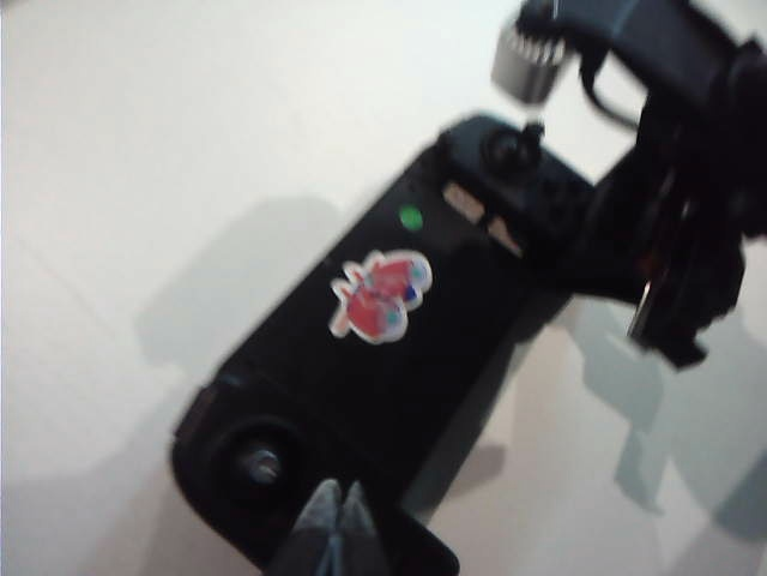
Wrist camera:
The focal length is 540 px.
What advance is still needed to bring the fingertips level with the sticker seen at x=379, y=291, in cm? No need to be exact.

13 cm

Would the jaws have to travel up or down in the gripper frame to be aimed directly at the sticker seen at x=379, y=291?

down

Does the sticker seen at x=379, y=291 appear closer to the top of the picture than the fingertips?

yes

